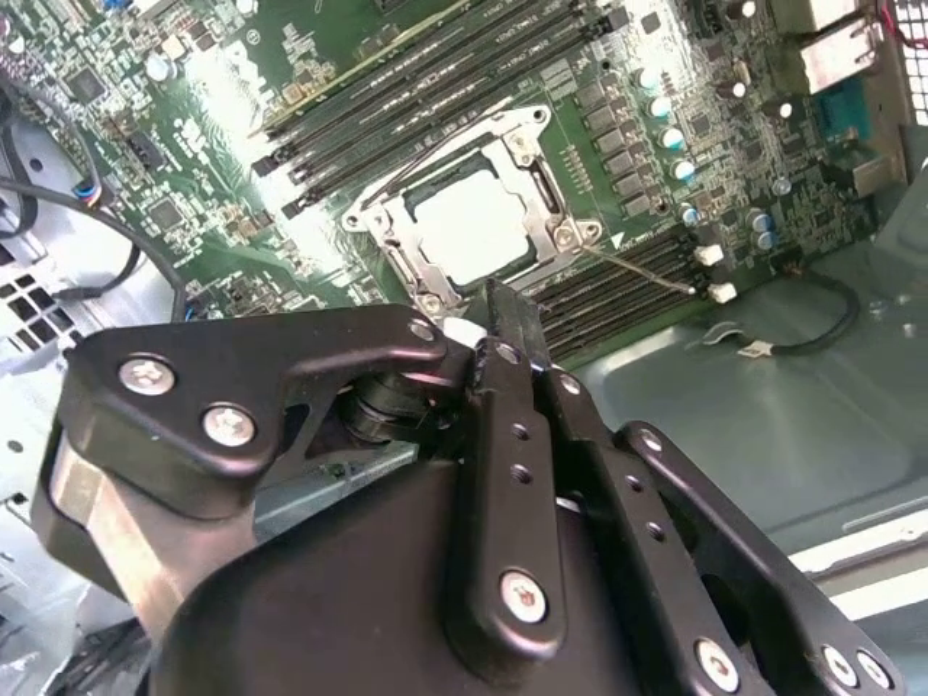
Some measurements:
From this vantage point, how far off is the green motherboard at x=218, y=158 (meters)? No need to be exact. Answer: Estimated at 0.25 meters.
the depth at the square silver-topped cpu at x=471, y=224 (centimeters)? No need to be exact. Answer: Maybe 26 centimeters.
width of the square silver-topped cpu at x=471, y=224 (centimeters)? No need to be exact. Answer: Probably around 5 centimeters.
